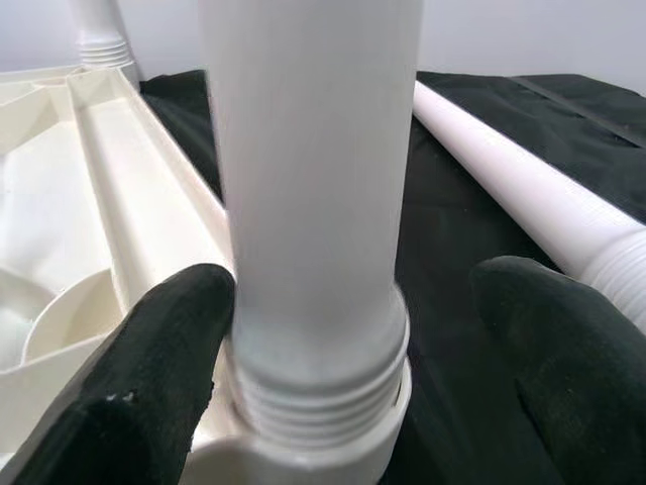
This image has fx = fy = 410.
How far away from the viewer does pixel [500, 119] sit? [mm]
357 millimetres
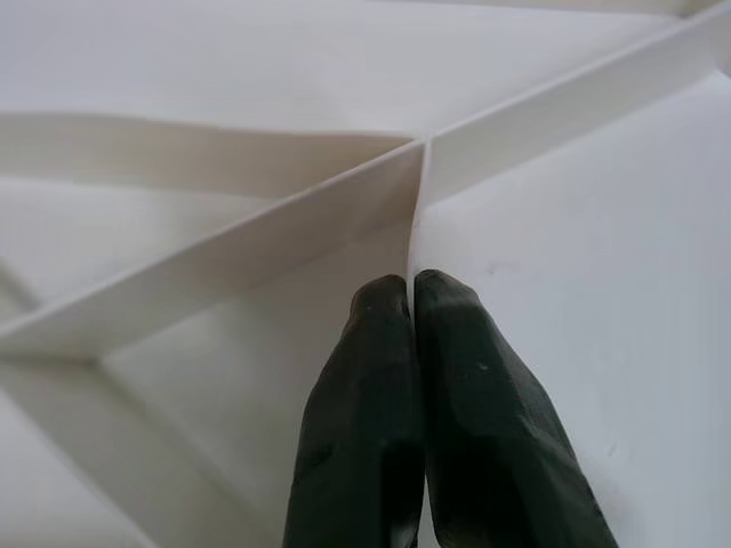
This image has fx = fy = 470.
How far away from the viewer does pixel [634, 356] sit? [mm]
120 millimetres
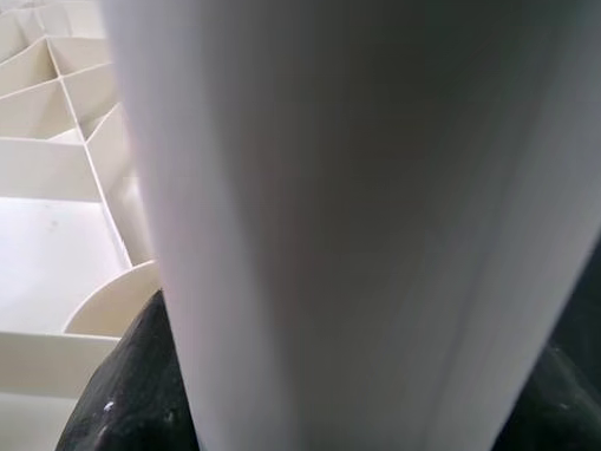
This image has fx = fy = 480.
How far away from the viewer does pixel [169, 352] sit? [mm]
62 millimetres
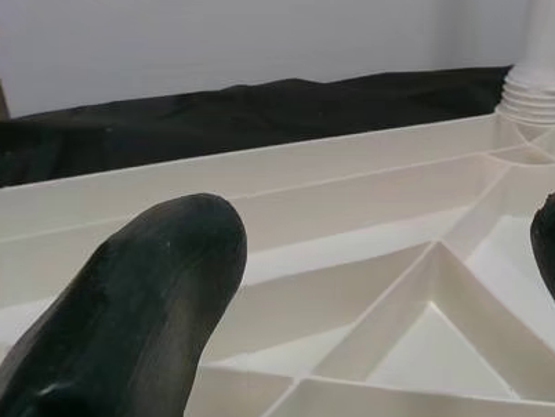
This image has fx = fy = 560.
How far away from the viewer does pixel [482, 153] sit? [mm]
304 millimetres
